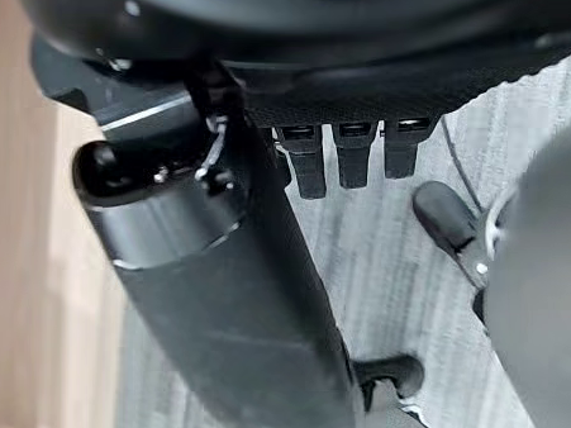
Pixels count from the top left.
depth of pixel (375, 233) The depth is 57.9 centimetres.
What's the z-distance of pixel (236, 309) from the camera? Its depth is about 6.9 centimetres.
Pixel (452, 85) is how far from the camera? That's 6.2 centimetres.
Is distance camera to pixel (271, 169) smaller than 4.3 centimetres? No
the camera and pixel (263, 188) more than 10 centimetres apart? No
